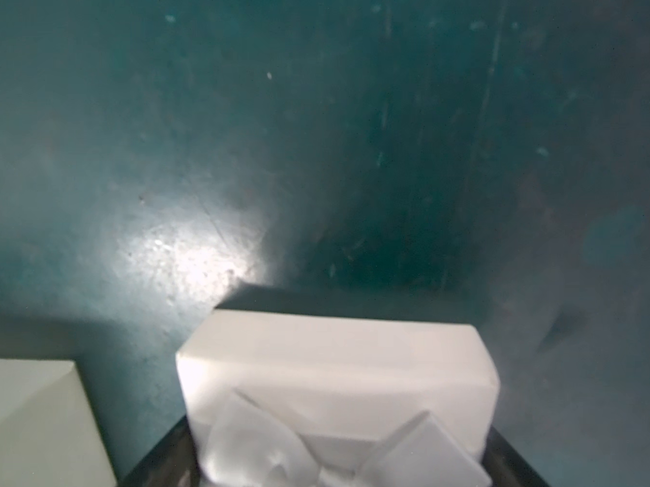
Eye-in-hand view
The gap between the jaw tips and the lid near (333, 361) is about 38 millimetres.
